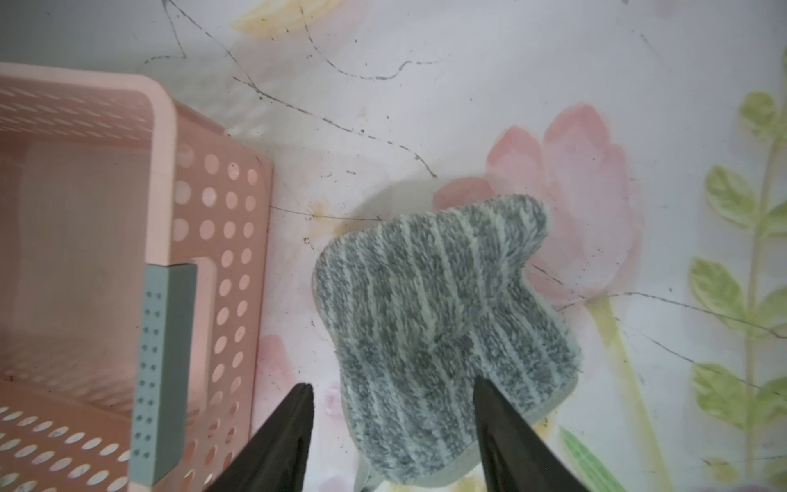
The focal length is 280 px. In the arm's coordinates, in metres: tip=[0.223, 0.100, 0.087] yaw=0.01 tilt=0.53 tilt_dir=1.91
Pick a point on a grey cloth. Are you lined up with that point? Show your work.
Grey cloth: at (435, 315)
Where the gripper would land: (402, 366)
Offset right in the image ≈ 0.014 m
Offset up in the image ≈ 0.022 m
Image right, in the arm's axes = (cos(yaw), sin(yaw)) = (cos(0.01), sin(0.01)) = (1.000, 0.010)
Image up, in the arm's axes = (-sin(yaw), cos(yaw)) = (-0.010, 1.000)
Move = offset right × image right + offset up × image up = 0.014 × (1.000, 0.010) + 0.022 × (-0.010, 1.000) = (0.014, 0.022) m
New position = tip + move = (0.223, 0.100) + (0.014, 0.022) = (0.237, 0.122) m
Length of the move = √(0.014² + 0.022²) = 0.026 m
Lined up (within 0.02 m)? 0.026 ≥ 0.02, so no
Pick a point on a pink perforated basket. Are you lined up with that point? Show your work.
Pink perforated basket: at (129, 187)
Where the gripper would land: (402, 366)
Offset right in the image ≈ -0.211 m
Offset up in the image ≈ 0.090 m
Image right, in the arm's axes = (cos(yaw), sin(yaw)) = (cos(0.01), sin(0.01)) = (1.000, 0.010)
Image up, in the arm's axes = (-sin(yaw), cos(yaw)) = (-0.010, 1.000)
Move = offset right × image right + offset up × image up = -0.211 × (1.000, 0.010) + 0.090 × (-0.010, 1.000) = (-0.212, 0.088) m
New position = tip + move = (0.223, 0.100) + (-0.212, 0.088) = (0.011, 0.188) m
Length of the move = √((-0.212)² + 0.088²) = 0.230 m
Lined up (within 0.02 m)? 0.230 ≥ 0.02, so no
